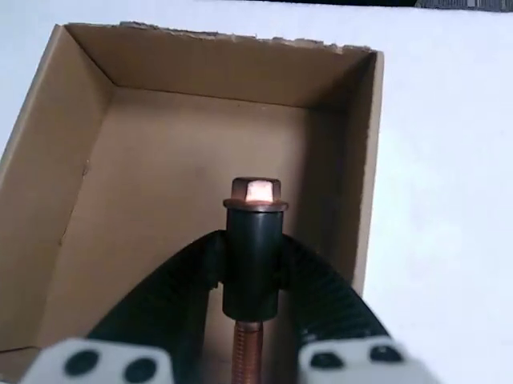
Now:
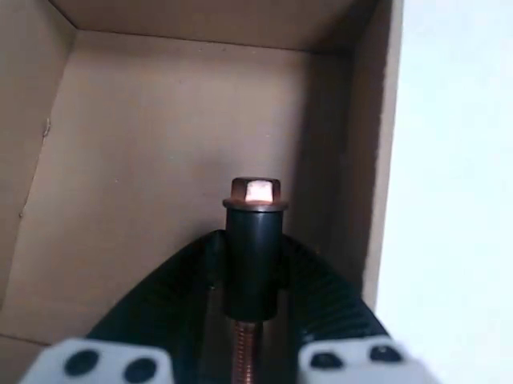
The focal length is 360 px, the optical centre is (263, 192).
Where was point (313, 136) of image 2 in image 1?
[313, 179]
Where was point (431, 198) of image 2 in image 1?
[415, 235]
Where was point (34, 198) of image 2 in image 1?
[72, 228]
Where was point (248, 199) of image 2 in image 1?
moved
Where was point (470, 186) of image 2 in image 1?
[448, 224]
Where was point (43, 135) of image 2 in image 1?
[82, 174]
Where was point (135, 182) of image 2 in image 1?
[160, 216]
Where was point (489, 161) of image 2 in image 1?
[464, 203]
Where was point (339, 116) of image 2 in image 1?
[335, 163]
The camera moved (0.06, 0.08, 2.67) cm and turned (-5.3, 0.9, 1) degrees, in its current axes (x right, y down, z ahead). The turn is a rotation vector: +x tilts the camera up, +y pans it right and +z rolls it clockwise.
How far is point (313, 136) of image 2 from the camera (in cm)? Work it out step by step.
Same point in image 1: (313, 179)
Lens distortion: small
Without the rotation = (313, 179) rotated by (5.3, -0.9, -1) degrees = (307, 145)
Parallax in y = 145 - 136 = 9 px, too small to triangulate
Depth: about 16.3 cm
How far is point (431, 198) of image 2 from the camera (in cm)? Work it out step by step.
Same point in image 1: (415, 235)
Lens distortion: small
Without the rotation = (415, 235) rotated by (5.3, -0.9, -1) degrees = (408, 199)
Parallax in x = 408 - 431 = -23 px
Pixels from centre = 408 - 263 = 145 px
Depth = (focal length * move right - pixels from centre * move ahead) / parallax = (360 * 0.06 - 145 * 2.67) / (-23) = (21.6 - 387.15) / (-23) = -365.55 / (-23) = 15.9 cm
